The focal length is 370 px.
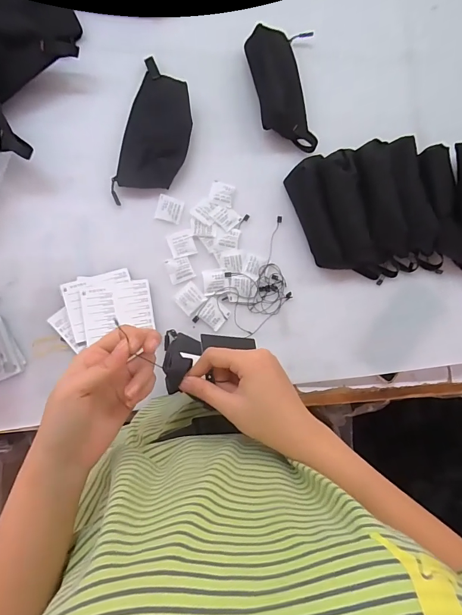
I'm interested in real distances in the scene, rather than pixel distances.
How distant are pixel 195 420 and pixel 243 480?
0.116 metres

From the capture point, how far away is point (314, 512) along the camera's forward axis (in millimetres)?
251

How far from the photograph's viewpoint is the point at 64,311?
0.547 m

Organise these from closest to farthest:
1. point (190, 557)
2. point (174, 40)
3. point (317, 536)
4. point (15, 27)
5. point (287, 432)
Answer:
point (190, 557) < point (317, 536) < point (287, 432) < point (15, 27) < point (174, 40)

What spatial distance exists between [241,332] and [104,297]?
0.703 ft

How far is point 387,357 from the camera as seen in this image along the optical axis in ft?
1.986

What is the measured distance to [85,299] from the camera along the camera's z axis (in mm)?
549

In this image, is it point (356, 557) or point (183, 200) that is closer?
point (356, 557)

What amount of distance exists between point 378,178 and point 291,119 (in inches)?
6.59

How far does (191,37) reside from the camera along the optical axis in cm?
62.6

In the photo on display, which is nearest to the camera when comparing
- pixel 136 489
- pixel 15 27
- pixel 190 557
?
pixel 190 557

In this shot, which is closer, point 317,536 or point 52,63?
point 317,536

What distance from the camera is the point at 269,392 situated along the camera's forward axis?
0.323 m

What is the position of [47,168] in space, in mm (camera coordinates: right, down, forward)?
(-273, -207, 553)

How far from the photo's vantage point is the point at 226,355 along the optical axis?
337mm

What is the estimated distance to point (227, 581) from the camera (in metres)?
0.189

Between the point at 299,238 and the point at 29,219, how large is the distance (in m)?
0.415

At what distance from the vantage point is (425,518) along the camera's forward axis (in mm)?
329

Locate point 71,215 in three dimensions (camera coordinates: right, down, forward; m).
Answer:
(-0.244, -0.141, 0.568)

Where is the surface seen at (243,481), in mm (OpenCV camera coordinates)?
(9, 133, 283)

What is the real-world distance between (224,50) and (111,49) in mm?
186

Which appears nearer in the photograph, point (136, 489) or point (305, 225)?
point (136, 489)

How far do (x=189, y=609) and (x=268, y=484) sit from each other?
0.405ft
